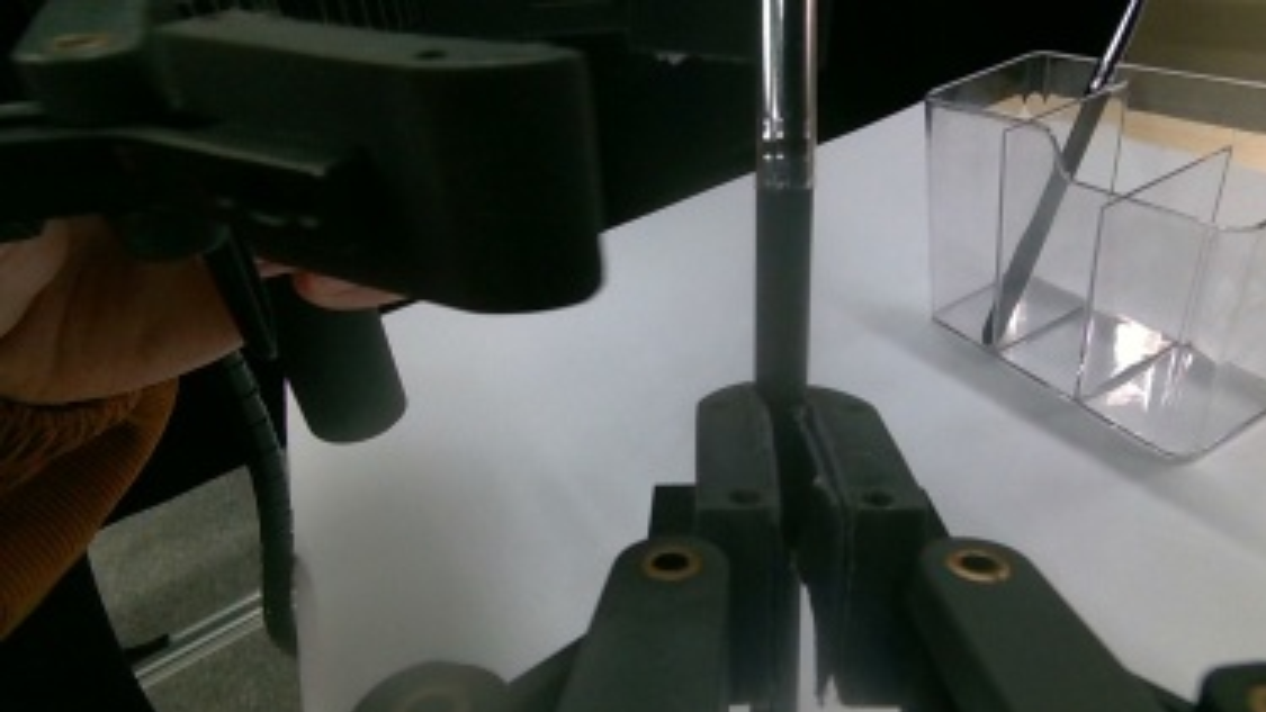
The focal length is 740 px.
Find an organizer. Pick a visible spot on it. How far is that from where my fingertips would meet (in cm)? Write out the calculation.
Where the fingertips would meet: at (771, 460), depth ≈ 11.2 cm
Organizer: at (1146, 291), depth ≈ 22.2 cm
Forward = object depth - fingertip depth = 22.2 - 11.2 = 11.0 cm
Right of the fingertips ≈ 12.3 cm
Down from the fingertips ≈ -4.3 cm
Total distance = sqrt(forward^2 + right^2 + down^2) = sqrt(11.0^2 + 12.3^2 + (-4.3)^2) = 17.1 cm
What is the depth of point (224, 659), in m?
1.245
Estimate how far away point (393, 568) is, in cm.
27.8
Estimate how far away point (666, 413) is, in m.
0.320
